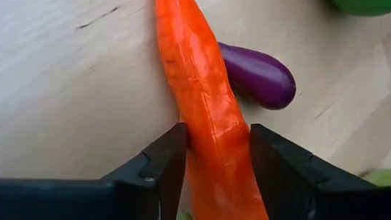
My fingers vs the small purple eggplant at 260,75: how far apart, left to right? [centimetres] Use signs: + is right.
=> 2.9
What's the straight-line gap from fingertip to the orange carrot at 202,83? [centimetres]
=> 2.4
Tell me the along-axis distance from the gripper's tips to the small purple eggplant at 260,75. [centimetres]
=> 2.8
